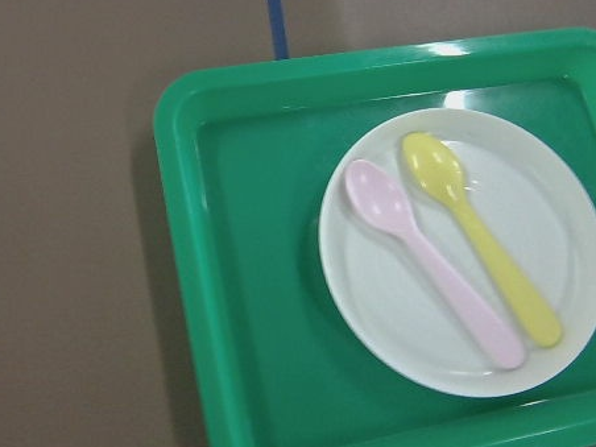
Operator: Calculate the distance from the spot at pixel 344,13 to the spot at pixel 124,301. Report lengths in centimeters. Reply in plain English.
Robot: Best guess: 25.3 cm.
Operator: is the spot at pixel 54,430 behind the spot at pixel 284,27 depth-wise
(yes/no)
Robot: no
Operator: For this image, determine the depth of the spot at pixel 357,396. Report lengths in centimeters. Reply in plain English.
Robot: 37.8 cm.
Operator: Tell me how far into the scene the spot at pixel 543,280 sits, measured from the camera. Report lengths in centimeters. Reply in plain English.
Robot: About 40.4 cm from the camera.
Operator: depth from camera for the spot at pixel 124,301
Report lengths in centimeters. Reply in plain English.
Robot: The depth is 37.5 cm.
